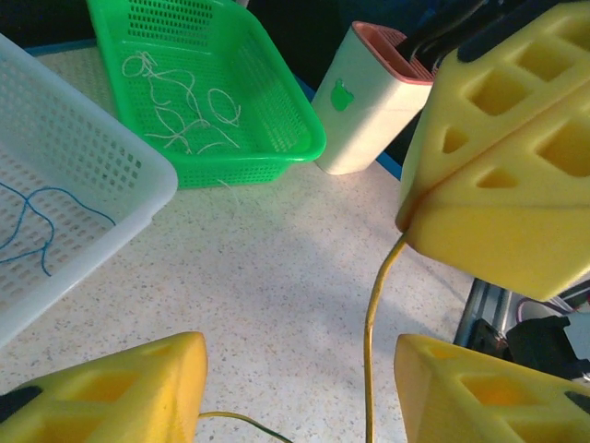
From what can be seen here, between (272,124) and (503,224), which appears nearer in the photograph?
(503,224)

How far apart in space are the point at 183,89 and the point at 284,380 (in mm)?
458

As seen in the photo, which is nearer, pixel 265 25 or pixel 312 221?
pixel 312 221

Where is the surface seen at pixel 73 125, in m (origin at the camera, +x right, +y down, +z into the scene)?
(-0.222, -0.096, 0.356)

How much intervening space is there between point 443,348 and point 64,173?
1.400 ft

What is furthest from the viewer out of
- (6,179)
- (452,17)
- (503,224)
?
(452,17)

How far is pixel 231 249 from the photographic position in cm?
44.8

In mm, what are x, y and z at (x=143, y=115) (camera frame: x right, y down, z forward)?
(-212, -147, 500)

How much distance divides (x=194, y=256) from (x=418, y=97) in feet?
1.25

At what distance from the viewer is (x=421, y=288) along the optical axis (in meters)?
0.55

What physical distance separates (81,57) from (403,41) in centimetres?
47.2

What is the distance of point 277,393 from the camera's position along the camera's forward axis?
0.37 meters

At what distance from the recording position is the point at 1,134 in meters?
0.39

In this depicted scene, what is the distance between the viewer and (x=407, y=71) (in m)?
0.50

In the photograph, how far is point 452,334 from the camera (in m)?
0.52

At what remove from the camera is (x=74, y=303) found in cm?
33.9

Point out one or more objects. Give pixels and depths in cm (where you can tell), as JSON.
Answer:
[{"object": "green mesh basket", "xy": [304, 148]}, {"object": "blue wire", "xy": [52, 225]}, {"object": "white basket", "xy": [138, 175], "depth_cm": 35.5}]

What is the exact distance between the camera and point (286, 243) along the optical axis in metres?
0.49
